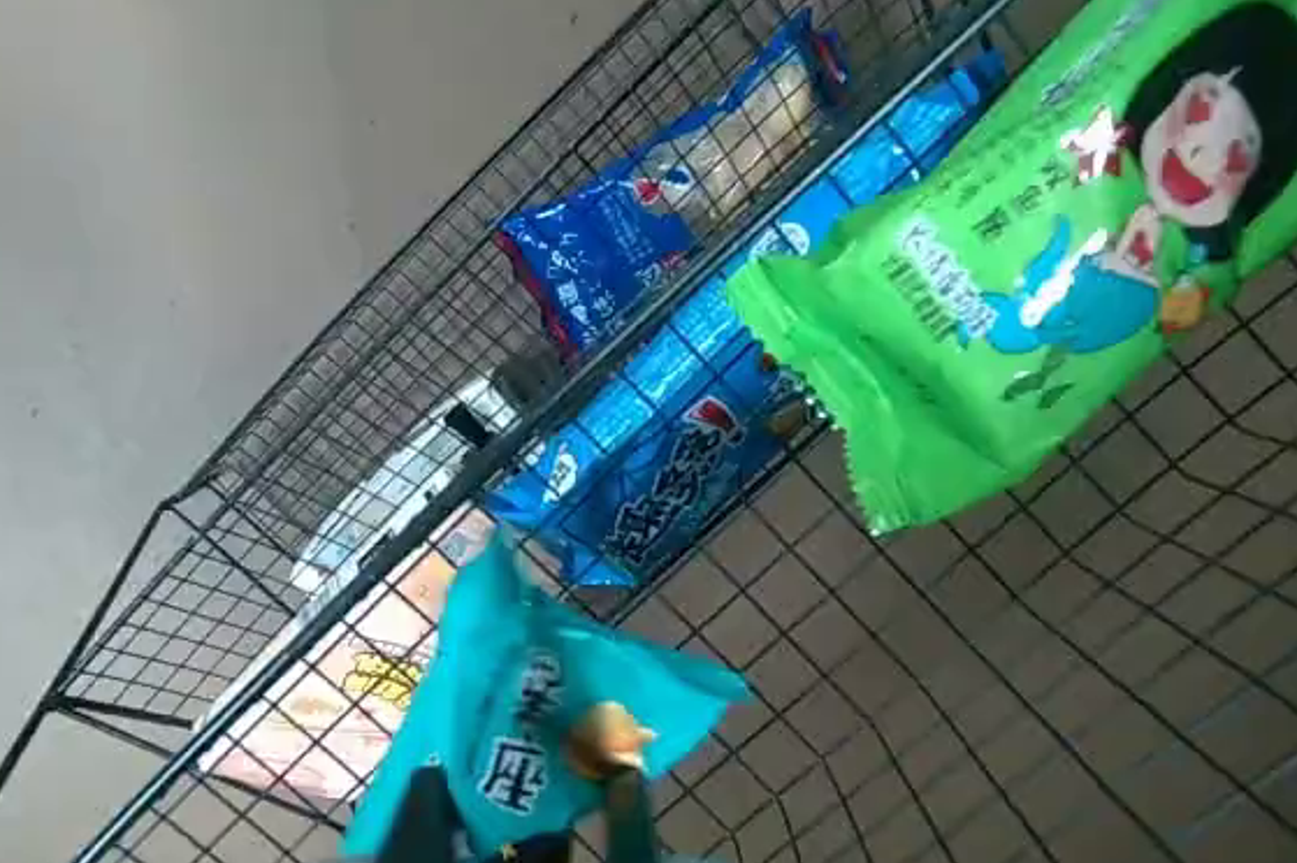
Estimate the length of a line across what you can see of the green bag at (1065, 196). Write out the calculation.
Actual span ≈ 4.3 cm
Opposite edges: (994, 108), (1175, 332)
Span in the image = sqrt((1175 - 994)^2 + (332 - 108)^2) = 288 px
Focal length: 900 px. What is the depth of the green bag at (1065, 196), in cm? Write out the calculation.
Distance from the camera = focal length * actual span / span in the image = 900 * 4.3 / 288 = 13.4 cm
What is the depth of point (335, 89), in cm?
48.3
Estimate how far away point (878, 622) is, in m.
0.538
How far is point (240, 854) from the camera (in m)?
0.606
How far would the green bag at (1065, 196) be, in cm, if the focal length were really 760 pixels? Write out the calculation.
Distance from the camera = focal length * actual span / span in the image = 760 * 4.3 / 288 = 11.3 cm
